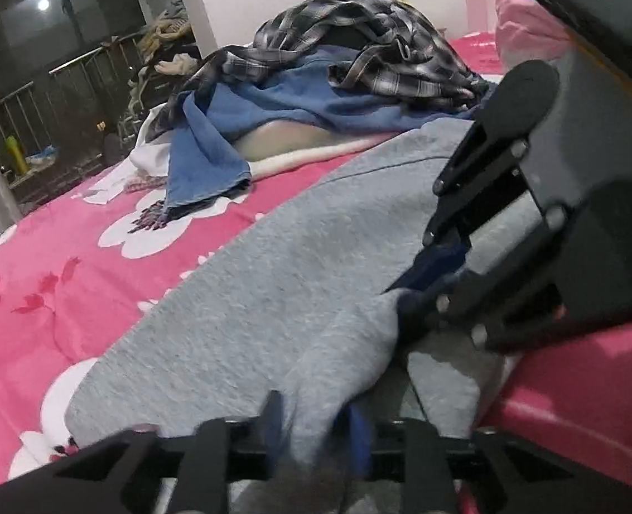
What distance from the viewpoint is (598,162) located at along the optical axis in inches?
4.12

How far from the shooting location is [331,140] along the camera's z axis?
1.780 feet

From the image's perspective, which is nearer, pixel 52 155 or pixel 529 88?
pixel 529 88

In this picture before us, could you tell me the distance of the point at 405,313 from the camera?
0.17 meters

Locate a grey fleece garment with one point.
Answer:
(254, 284)

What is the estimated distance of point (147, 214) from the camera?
0.55m

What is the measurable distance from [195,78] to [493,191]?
0.58 metres

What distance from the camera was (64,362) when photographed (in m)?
0.31

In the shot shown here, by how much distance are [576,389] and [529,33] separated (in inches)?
15.81

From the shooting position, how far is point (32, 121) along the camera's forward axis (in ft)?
8.33

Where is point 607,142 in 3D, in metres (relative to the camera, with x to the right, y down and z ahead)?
(0.090, -0.038, 0.103)

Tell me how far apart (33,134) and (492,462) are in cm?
348.6

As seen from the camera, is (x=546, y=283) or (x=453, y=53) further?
(x=453, y=53)

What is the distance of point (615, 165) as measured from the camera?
98mm

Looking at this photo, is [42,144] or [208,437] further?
[42,144]

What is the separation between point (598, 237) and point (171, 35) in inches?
91.21

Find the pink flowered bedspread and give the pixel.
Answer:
(4, 284)

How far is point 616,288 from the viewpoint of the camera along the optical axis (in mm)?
88

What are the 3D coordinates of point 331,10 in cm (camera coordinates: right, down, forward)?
(2.3, -38.0, 55.7)
